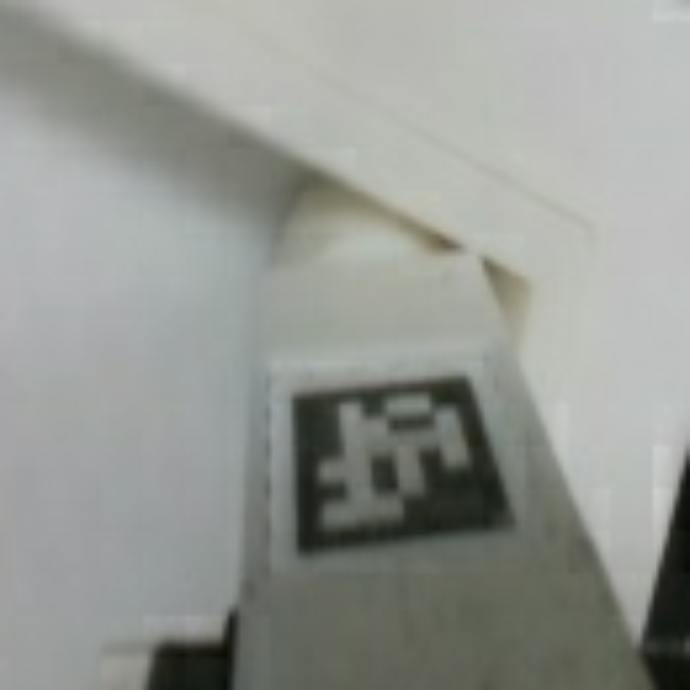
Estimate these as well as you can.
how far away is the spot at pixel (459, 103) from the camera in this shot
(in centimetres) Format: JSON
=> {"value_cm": 11.1}
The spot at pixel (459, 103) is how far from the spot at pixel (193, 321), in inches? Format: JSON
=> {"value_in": 2.2}
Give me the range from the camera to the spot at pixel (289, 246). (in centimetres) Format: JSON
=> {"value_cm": 12.8}
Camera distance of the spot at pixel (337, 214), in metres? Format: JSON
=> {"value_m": 0.119}
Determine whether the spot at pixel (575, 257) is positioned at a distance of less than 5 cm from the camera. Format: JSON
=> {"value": false}
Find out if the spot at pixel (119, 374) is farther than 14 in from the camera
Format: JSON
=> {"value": false}
